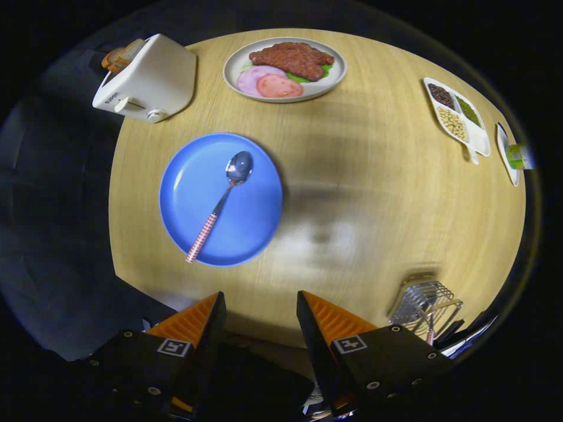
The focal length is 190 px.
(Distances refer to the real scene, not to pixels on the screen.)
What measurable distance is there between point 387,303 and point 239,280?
248 millimetres

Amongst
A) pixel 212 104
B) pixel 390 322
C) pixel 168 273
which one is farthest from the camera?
pixel 168 273

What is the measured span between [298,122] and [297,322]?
360 mm

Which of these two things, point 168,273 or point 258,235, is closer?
point 258,235

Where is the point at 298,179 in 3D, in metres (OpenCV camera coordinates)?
(0.023, -0.050, 0.260)

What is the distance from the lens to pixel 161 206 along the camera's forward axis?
10.82 inches

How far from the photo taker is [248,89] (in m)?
0.244

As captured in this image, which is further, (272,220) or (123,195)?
(123,195)

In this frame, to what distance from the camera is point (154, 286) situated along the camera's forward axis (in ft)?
1.086

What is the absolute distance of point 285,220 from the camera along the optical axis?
0.874ft

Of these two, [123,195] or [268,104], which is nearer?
[268,104]

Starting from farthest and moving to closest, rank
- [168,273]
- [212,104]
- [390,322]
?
[168,273]
[212,104]
[390,322]

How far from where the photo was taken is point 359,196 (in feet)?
0.803

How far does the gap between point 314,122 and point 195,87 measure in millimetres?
257

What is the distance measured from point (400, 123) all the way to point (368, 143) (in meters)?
0.077

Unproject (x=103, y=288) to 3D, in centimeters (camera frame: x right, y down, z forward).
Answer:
(-84.0, 42.1, 54.3)

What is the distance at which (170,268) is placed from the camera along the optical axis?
315 mm

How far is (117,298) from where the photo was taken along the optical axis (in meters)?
0.607

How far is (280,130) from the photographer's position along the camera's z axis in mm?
259

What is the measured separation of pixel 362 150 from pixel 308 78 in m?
0.155

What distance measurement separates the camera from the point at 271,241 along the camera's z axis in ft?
0.893

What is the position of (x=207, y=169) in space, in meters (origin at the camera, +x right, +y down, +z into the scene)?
(-0.112, -0.076, 0.275)

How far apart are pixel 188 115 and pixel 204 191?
179 mm
